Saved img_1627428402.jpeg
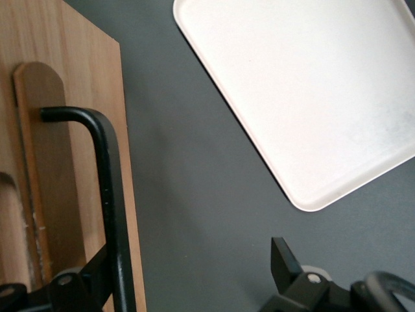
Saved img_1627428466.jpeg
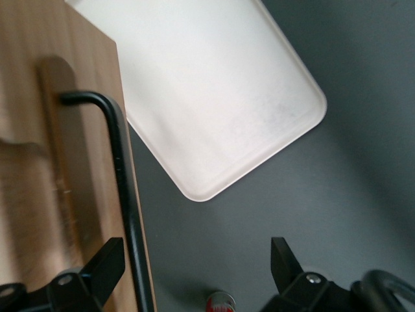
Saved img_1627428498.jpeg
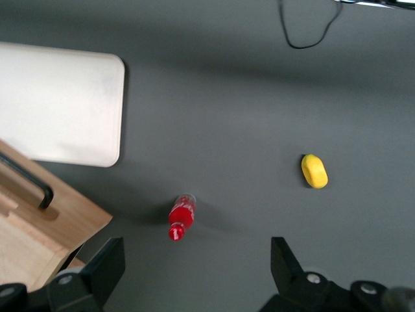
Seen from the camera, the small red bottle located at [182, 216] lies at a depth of 0.508 m.
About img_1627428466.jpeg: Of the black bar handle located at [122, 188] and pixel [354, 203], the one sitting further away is pixel [354, 203].
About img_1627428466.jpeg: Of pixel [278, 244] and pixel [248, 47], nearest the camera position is pixel [278, 244].
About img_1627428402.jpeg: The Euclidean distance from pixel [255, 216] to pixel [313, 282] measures 0.319 m.
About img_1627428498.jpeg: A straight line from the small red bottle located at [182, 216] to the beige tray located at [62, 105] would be 0.413 m long.
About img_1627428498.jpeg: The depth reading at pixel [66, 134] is 0.622 m.
